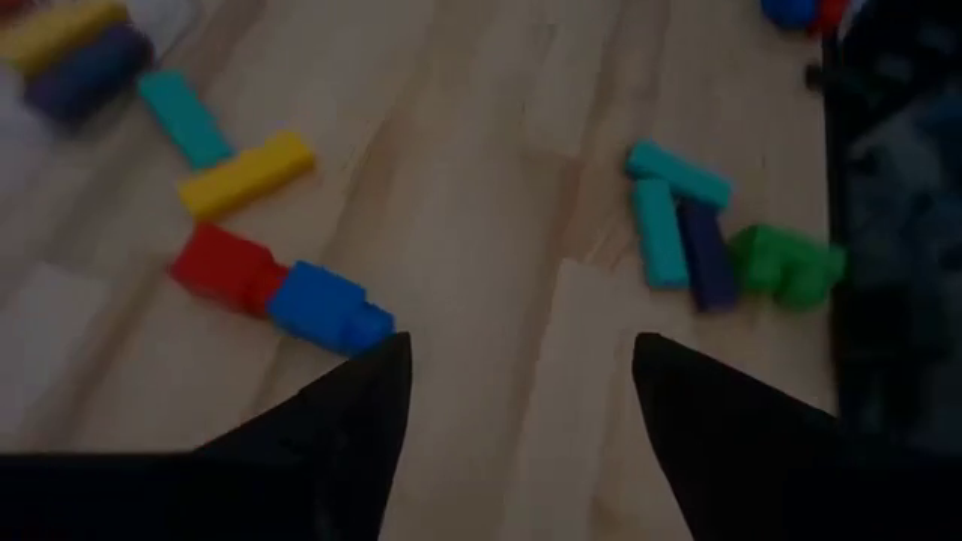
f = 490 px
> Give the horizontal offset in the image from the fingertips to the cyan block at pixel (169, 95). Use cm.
20.1 cm left.
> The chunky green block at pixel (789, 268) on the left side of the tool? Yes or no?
No.
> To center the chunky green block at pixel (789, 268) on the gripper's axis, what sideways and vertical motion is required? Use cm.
18.7 cm right and 4.7 cm down.
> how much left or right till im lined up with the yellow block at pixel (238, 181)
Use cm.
15.1 cm left.
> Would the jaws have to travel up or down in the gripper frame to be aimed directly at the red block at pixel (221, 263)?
Down.
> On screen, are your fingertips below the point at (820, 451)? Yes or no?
No.
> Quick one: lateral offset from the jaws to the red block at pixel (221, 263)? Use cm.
14.1 cm left.
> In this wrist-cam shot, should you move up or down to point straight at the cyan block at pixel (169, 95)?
Up.
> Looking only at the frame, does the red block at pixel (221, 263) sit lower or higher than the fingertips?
Higher.
